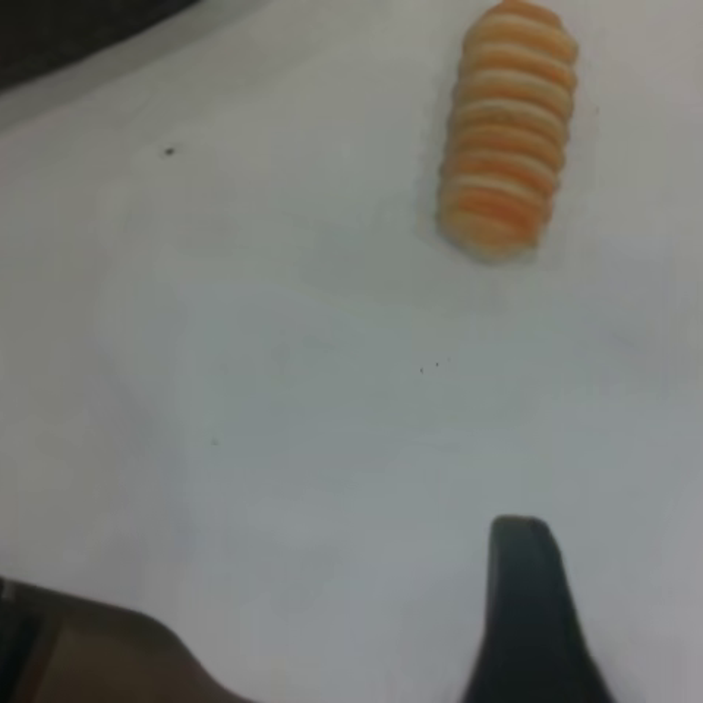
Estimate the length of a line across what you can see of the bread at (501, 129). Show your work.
Physical size ≈ 6.3 cm
Edges: (448, 120), (566, 140)
Size in pixels = √((566 − 448)² + (140 − 120)²) = 120 px
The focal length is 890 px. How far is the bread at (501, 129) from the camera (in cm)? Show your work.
Depth = focal length × physical size ÷ size in pixels = 890 × 6.3 ÷ 120 = 46.7 cm
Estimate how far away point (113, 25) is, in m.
0.50
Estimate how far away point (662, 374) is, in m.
0.46
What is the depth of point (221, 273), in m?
0.48
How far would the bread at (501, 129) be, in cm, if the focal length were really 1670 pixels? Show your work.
Depth = focal length × physical size ÷ size in pixels = 1670 × 6.3 ÷ 120 = 87.7 cm
